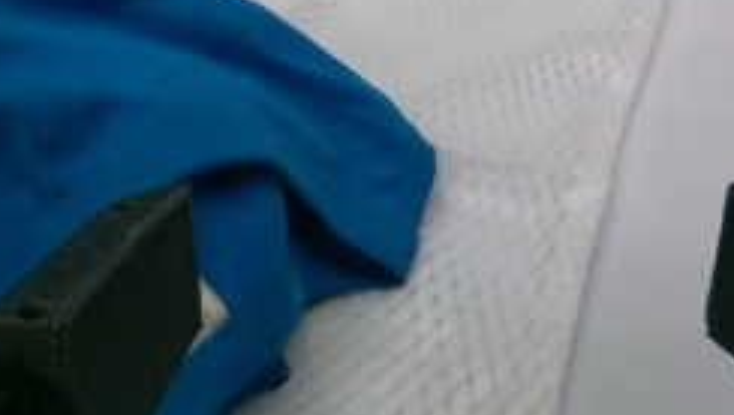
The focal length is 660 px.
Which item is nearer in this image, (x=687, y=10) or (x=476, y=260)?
(x=476, y=260)

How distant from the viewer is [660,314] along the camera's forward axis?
6.97 inches

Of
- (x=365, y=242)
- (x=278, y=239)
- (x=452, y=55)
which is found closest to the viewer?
(x=278, y=239)

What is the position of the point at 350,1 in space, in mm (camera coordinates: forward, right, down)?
(287, -7, -92)

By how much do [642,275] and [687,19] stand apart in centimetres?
14.1

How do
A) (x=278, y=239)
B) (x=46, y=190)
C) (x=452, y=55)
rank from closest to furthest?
(x=46, y=190), (x=278, y=239), (x=452, y=55)

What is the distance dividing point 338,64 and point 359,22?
0.081 meters

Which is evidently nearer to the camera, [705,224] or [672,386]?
[672,386]

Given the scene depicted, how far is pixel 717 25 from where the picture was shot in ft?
0.869

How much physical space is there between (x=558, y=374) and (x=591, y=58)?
5.44 inches

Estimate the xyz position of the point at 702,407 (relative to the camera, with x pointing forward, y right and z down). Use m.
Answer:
(0.159, 0.083, 0.049)

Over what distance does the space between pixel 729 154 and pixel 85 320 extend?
213mm

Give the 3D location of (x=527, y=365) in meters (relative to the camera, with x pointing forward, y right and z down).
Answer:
(0.169, 0.042, 0.041)

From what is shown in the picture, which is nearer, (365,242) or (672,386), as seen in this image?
(672,386)

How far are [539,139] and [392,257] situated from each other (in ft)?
0.240

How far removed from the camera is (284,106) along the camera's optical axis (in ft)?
0.620

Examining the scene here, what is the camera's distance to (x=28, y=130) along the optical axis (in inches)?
5.72

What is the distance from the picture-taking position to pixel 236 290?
152 millimetres

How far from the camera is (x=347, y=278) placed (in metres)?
0.187

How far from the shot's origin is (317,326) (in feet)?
0.592

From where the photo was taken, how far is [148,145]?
0.149m

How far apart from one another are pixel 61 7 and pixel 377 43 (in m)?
0.129

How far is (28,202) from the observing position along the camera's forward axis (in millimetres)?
139
